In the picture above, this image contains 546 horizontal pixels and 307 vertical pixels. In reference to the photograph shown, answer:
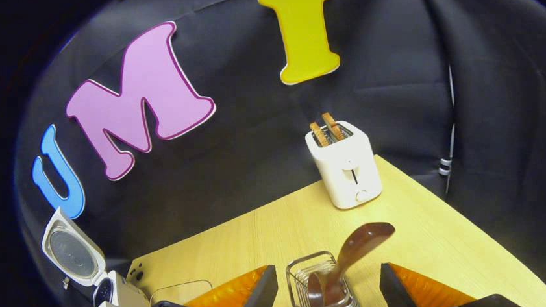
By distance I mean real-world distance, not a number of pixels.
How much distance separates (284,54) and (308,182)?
1.378 ft

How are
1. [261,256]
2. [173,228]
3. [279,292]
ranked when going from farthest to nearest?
[173,228] > [261,256] > [279,292]

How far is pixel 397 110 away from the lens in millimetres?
497

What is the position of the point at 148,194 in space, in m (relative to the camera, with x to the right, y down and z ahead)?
(-0.363, 0.112, 0.512)

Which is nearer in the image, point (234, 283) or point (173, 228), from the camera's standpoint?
point (234, 283)

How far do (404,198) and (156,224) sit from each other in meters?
0.720

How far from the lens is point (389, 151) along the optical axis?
0.568m

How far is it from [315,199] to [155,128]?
1.495 feet

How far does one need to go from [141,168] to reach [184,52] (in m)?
0.325

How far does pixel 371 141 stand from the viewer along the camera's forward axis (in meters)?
0.572

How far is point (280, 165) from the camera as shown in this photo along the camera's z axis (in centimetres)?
58.1

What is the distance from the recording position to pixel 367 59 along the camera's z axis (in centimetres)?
45.7

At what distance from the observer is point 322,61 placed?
46.1 cm

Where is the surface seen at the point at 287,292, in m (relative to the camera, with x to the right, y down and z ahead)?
(0.011, 0.286, 0.308)

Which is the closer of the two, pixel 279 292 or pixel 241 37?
pixel 279 292

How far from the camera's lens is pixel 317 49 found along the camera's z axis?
43.8 cm

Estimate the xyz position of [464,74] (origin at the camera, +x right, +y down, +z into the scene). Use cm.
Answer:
(44.0, -25.1, 31.9)

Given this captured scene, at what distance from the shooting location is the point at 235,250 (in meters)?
0.494

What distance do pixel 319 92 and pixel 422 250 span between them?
0.462 m

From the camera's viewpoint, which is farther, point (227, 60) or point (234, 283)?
point (227, 60)

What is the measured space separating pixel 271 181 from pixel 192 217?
0.932 feet

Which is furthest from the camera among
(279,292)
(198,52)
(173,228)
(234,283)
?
(173,228)

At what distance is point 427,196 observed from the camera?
0.348 m
